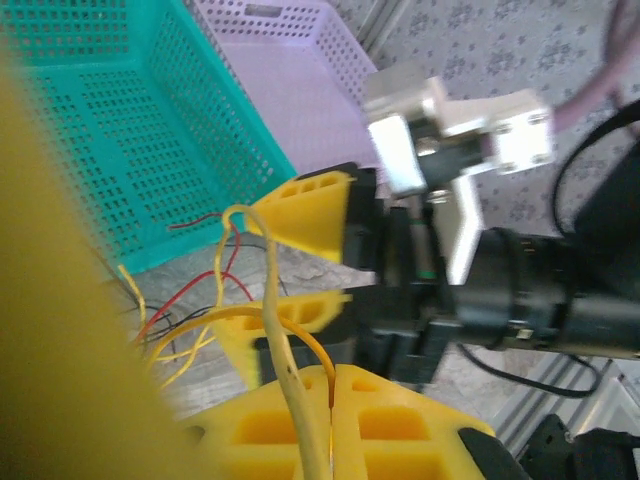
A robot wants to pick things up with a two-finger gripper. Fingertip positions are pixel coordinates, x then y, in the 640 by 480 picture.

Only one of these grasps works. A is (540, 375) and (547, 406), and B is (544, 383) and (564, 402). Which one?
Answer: A

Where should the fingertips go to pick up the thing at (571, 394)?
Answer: [[531, 377], [536, 398]]

